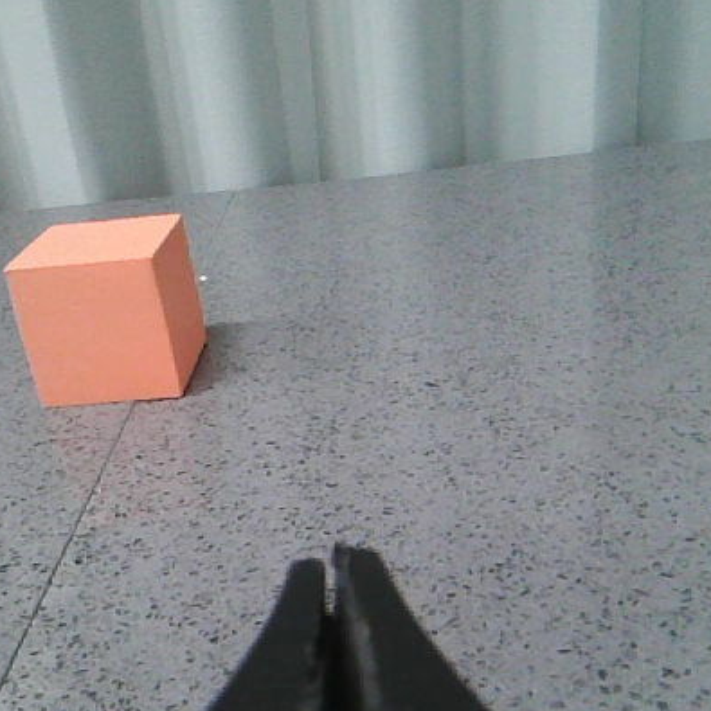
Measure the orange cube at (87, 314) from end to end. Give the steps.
Actual size ≈ 7.9 cm
Opposite edges: (18, 322), (199, 302)
Size in the image = √((199 - 18)² + (322 - 302)²) = 182 px
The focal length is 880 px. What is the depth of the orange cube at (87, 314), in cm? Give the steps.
Depth = focal length × actual size / size in the image = 880 × 7.9 / 182 = 38.2 cm
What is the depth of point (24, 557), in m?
0.279
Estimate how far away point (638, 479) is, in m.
0.280
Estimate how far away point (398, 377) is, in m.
0.363
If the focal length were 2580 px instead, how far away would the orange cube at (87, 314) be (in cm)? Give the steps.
Depth = focal length × actual size / size in the image = 2580 × 7.9 / 182 = 112.0 cm
